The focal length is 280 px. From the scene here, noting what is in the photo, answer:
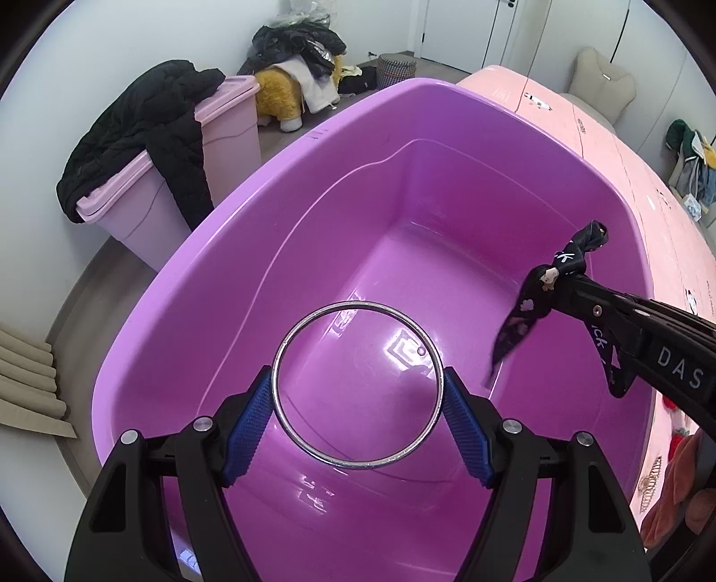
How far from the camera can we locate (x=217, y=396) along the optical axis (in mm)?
141

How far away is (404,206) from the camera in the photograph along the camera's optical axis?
31.5 centimetres

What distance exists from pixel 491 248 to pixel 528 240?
5.0 cm

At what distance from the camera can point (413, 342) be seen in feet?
0.904

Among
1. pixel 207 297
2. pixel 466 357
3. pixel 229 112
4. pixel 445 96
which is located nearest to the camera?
pixel 207 297

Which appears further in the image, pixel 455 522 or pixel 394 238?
pixel 394 238

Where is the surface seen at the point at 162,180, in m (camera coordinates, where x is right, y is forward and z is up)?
(-0.546, 0.567, 0.331)

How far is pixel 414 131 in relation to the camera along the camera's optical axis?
0.224m

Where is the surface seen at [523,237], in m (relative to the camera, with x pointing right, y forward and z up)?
(0.188, 0.268, 0.070)

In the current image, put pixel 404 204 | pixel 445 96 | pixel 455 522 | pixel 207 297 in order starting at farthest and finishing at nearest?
1. pixel 404 204
2. pixel 445 96
3. pixel 455 522
4. pixel 207 297

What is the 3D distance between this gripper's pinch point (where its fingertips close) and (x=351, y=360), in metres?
0.138

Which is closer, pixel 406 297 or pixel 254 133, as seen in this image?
pixel 406 297

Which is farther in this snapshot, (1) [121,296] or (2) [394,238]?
(1) [121,296]

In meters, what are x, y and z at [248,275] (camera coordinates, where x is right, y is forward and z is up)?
(-0.055, 0.128, 0.012)

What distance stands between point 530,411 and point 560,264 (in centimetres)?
15.5

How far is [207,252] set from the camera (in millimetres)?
96

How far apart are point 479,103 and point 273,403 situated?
278mm

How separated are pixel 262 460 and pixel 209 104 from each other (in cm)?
87.5

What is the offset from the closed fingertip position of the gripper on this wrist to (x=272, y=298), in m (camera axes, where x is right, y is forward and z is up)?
(-0.052, 0.032, 0.035)

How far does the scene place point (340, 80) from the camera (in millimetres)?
1306

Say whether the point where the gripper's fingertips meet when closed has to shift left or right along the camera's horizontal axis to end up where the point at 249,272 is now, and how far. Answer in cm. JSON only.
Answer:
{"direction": "left", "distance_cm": 5.4}

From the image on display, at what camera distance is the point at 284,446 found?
225 millimetres

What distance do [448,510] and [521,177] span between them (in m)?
0.331

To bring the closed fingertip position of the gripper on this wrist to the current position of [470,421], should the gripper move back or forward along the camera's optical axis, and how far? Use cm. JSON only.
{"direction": "back", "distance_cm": 5.2}

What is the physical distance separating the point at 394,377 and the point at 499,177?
0.756ft

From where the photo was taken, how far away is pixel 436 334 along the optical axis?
0.285 m

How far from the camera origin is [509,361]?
0.900ft
